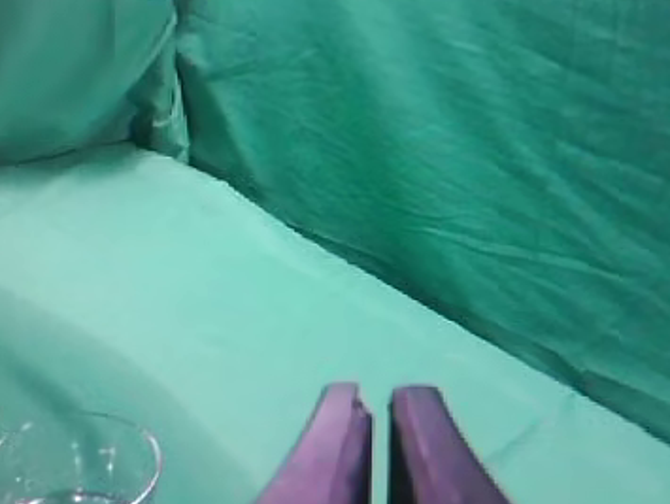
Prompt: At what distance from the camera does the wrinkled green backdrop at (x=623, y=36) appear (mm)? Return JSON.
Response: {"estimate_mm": 644}

